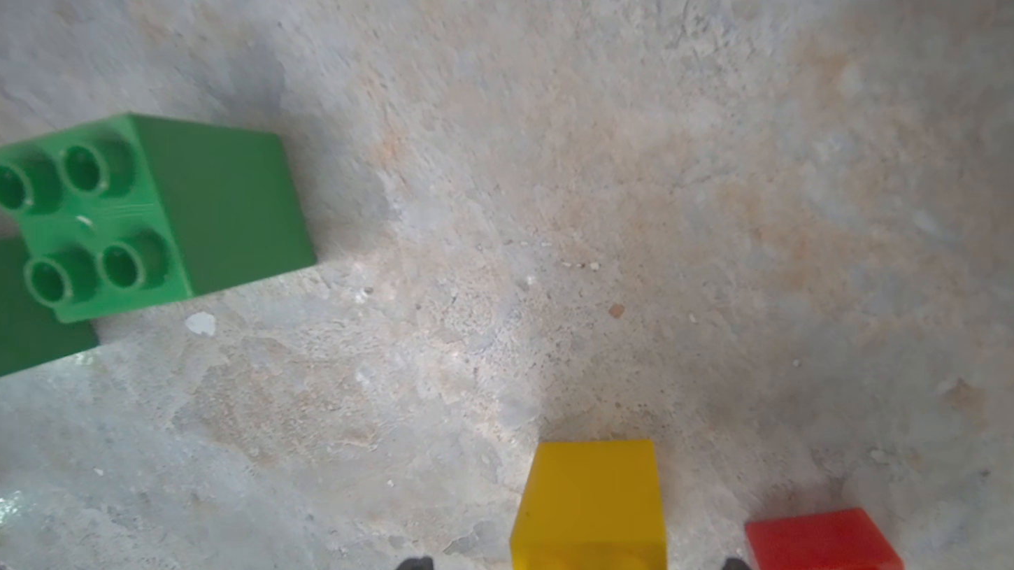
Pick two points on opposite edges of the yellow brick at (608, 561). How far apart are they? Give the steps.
Actual span ≈ 3.1 cm
Edge pixels: (511, 565), (666, 560)
Apparent span = √((666 - 511)² + (565 - 560)²) = 155 px
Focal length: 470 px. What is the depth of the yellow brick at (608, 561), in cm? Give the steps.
Distance from the camera = focal length · actual span / apparent span = 470 · 3.1 / 155 = 9.4 cm
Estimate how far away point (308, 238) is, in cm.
12.5
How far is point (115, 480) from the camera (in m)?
0.15
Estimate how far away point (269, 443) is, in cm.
14.2
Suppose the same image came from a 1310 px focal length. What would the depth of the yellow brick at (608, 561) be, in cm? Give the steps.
Distance from the camera = focal length · actual span / apparent span = 1310 · 3.1 / 155 = 26.2 cm
